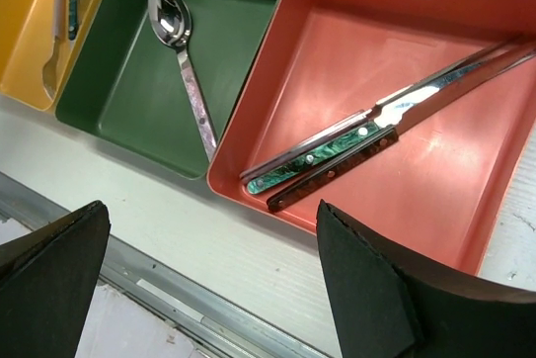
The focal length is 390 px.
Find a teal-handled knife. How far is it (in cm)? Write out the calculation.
Location: (398, 112)
Opposite edges: (389, 97), (409, 129)
Size in the image = √((409 - 389)² + (129 - 97)²) = 38 px
True size ≈ 2.9 cm
Distance = focal length · true size / size in the image = 390 · 2.9 / 38 = 29.8 cm
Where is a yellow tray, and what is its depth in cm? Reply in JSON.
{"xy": [7, 49], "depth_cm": 49.4}
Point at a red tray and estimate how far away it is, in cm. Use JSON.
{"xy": [362, 27], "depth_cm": 32.6}
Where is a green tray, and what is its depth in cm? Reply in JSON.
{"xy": [123, 96], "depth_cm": 41.6}
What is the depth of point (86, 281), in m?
0.125
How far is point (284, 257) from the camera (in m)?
0.317
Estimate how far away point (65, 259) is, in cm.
10.9
